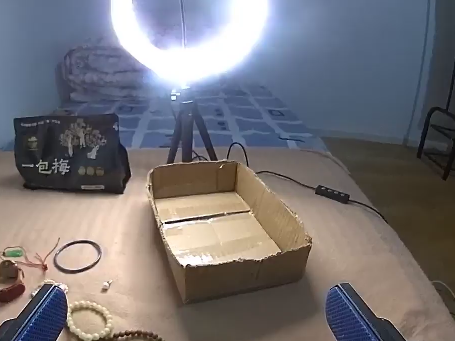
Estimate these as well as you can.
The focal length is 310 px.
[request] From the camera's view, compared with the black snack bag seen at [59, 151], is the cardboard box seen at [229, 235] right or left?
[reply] right
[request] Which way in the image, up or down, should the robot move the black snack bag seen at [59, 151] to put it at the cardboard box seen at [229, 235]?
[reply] down
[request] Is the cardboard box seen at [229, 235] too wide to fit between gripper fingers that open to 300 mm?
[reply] nope
